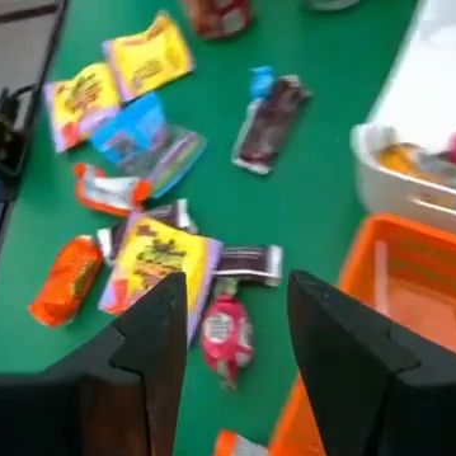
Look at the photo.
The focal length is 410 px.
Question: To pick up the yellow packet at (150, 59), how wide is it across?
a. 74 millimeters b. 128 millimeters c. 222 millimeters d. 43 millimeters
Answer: a. 74 millimeters

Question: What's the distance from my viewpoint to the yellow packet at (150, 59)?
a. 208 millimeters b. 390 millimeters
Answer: b. 390 millimeters

